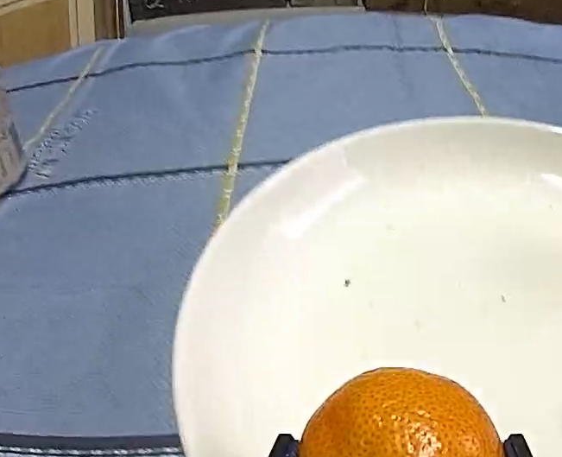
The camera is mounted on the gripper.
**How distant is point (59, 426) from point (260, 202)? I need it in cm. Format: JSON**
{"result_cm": 11}

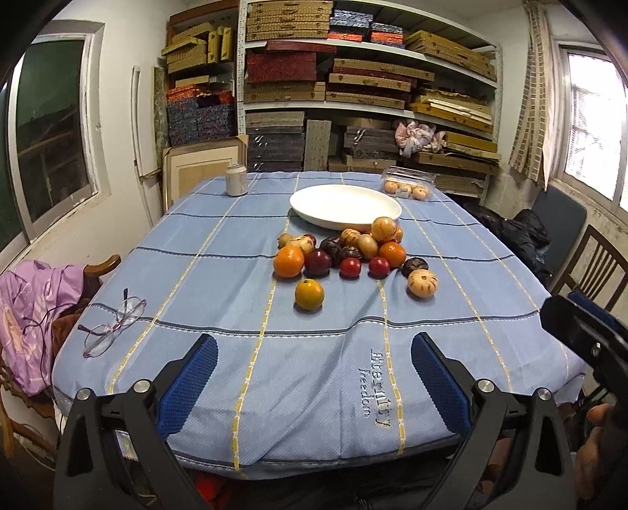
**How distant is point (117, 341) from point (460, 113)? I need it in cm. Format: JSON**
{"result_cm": 198}

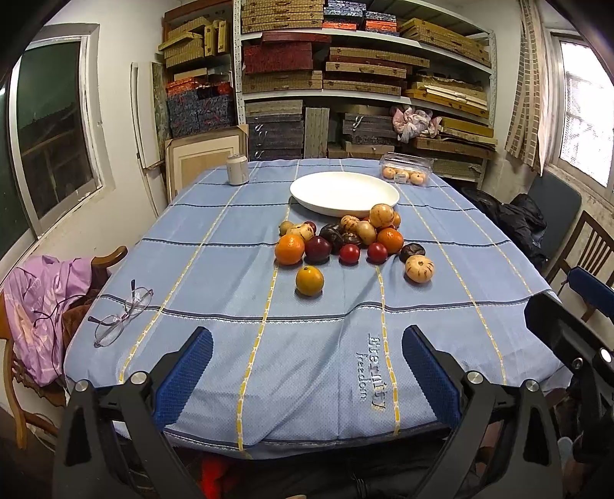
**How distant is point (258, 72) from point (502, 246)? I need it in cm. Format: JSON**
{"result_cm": 154}

